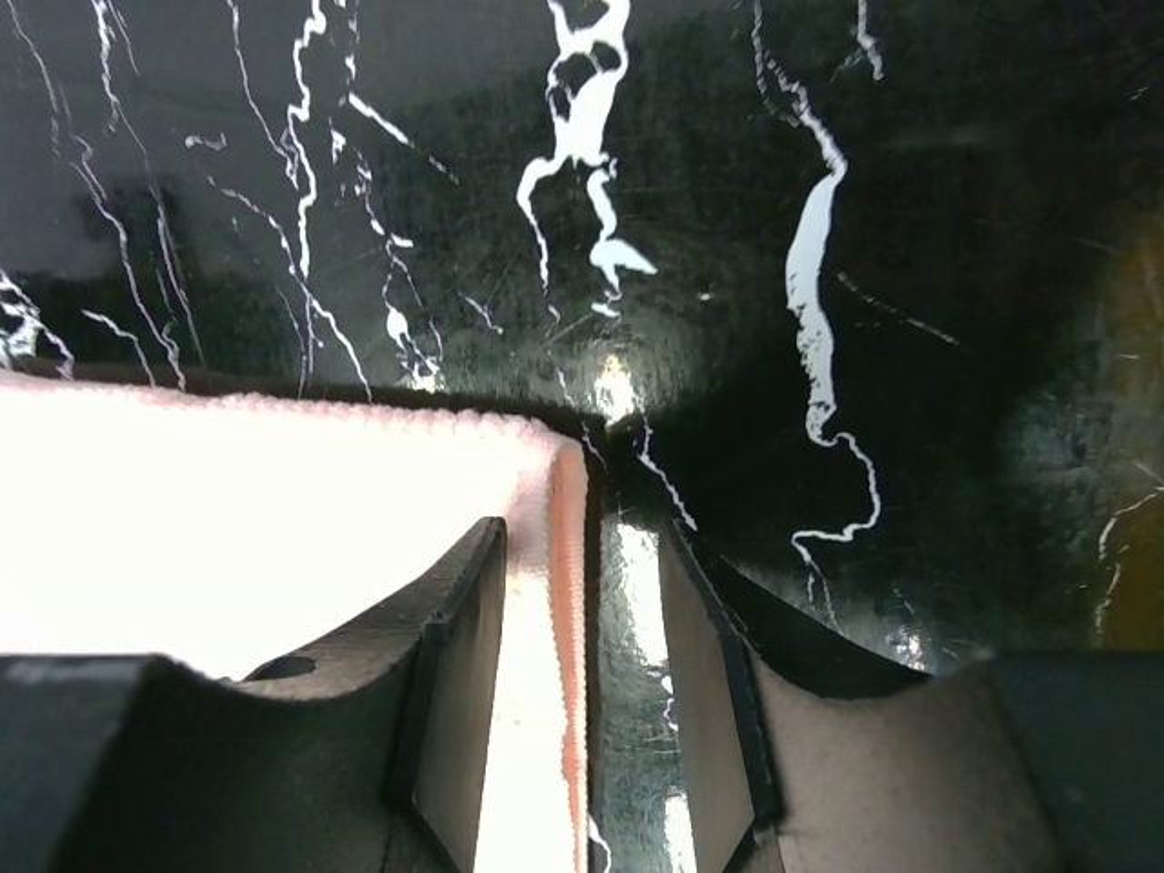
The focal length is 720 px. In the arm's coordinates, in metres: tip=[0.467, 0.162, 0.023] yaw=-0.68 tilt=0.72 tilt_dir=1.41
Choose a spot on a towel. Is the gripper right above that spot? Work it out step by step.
Towel: at (208, 531)
Going straight down, the gripper lands at: (602, 518)
Offset right in the image ≈ -0.107 m
Offset up in the image ≈ -0.013 m
Image right, in the arm's axes = (cos(yaw), sin(yaw)) = (cos(-0.68), sin(-0.68)) = (0.778, -0.629)
Image up, in the arm's axes = (-sin(yaw), cos(yaw)) = (0.629, 0.778)
Move = offset right × image right + offset up × image up = -0.107 × (0.778, -0.629) + (-0.013) × (0.629, 0.778) = (-0.091, 0.057) m
Goal = tip + move = (0.467, 0.162) + (-0.091, 0.057) = (0.376, 0.219) m
Length of the move = √((-0.091)² + 0.057²) = 0.107 m
Lined up (within 0.02 m)? 0.107 ≥ 0.02, so no
